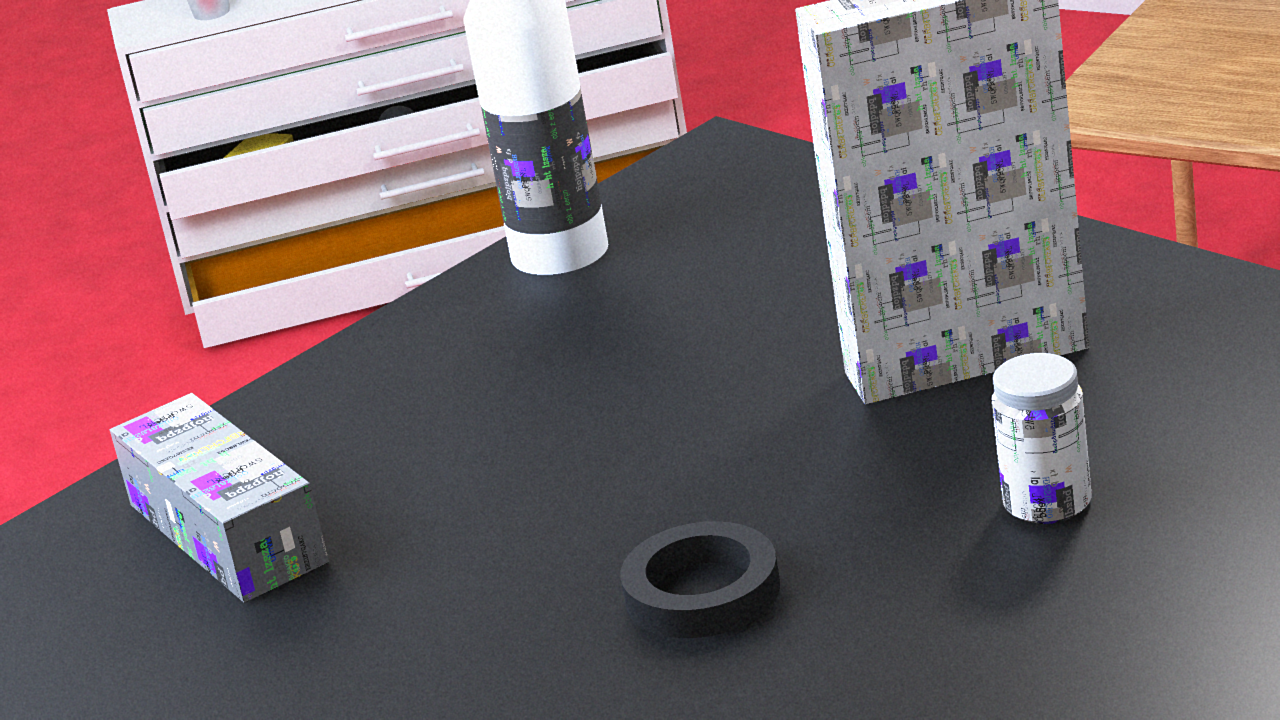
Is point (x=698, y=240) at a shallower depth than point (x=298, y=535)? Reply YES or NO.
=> NO.
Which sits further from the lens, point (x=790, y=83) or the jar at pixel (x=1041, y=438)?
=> Point (x=790, y=83).
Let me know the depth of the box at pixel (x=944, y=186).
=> 2.21 m.
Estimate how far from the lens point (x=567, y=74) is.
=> 2.49 m.
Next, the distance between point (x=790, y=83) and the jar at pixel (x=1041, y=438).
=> 2.84 m.
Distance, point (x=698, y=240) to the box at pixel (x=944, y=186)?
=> 0.41 m.
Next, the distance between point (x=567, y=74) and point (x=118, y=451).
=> 0.51 m.
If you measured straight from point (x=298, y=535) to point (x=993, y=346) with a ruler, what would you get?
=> 0.56 m.
